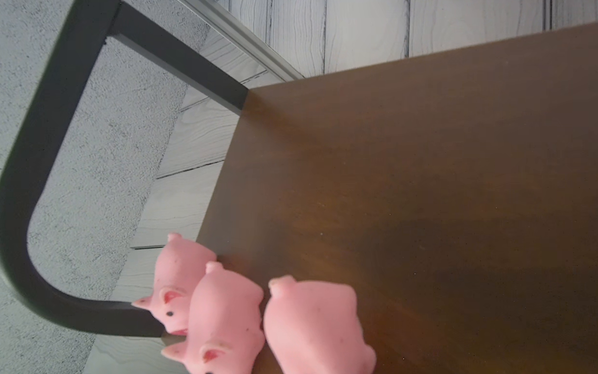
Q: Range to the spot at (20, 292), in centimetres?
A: The spot at (20, 292) sits about 17.3 centimeters away.
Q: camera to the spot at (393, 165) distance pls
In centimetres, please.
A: 12.5 centimeters from the camera.
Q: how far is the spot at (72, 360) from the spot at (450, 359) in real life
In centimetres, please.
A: Estimated: 70.1 centimeters.
